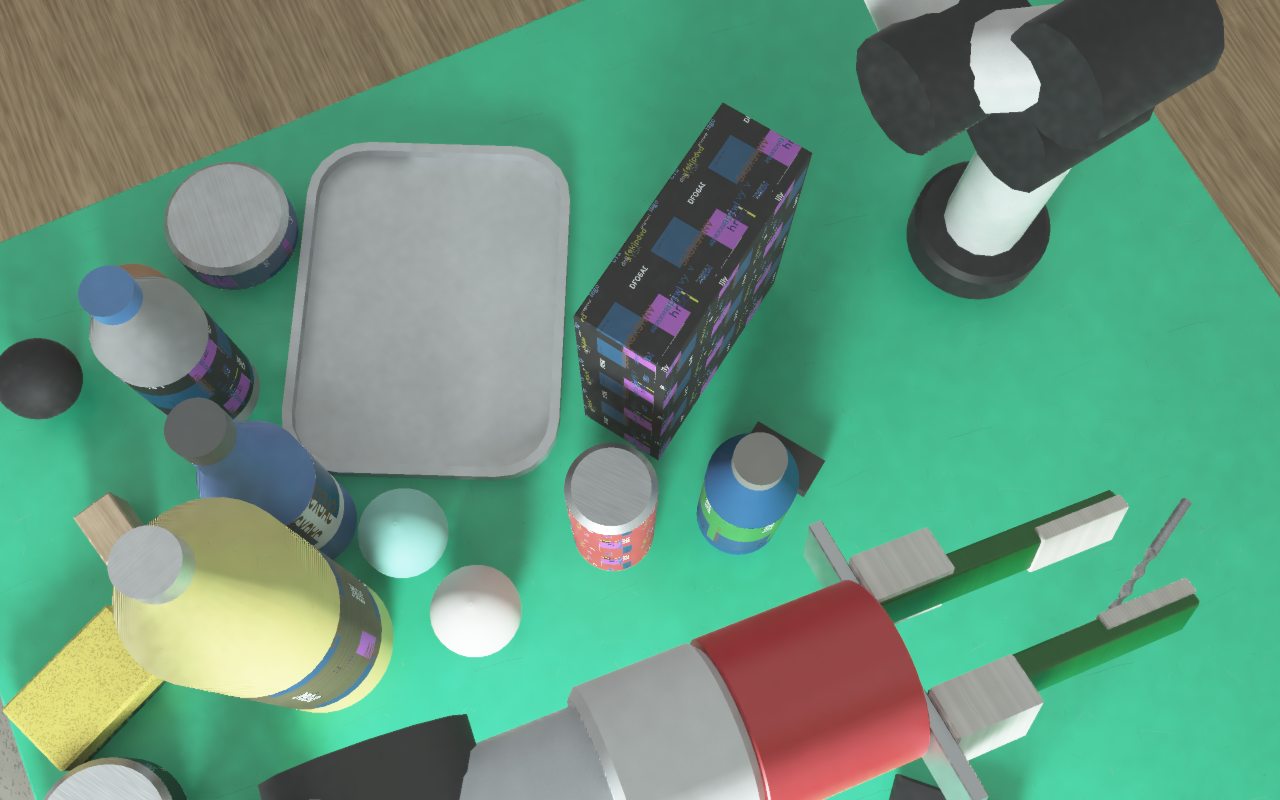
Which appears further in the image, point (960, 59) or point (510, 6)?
point (510, 6)

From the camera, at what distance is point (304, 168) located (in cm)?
89.7

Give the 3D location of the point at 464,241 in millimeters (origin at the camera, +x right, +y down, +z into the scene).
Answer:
(-124, -112, 878)

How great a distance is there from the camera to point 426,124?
2.979ft

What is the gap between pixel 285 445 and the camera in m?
0.68

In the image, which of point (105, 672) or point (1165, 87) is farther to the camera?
point (105, 672)

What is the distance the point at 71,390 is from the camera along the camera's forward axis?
81.4 centimetres

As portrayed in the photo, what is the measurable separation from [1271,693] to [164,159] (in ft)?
4.93

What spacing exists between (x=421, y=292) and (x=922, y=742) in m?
0.55

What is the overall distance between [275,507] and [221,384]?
140 millimetres

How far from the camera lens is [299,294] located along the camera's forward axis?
2.809ft

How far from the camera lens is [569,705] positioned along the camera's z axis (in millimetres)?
428

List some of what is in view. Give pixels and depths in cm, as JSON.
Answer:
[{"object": "can", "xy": [231, 225], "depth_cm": 84.5}, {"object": "bottle", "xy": [246, 609], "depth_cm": 54.8}]

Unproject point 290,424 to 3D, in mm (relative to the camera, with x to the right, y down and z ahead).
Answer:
(-233, 16, 829)

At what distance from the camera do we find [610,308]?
26.12 inches

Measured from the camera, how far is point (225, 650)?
55.0cm

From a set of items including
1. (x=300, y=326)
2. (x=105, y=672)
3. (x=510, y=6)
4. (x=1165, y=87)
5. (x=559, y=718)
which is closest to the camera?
(x=559, y=718)

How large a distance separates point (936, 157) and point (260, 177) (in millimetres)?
479
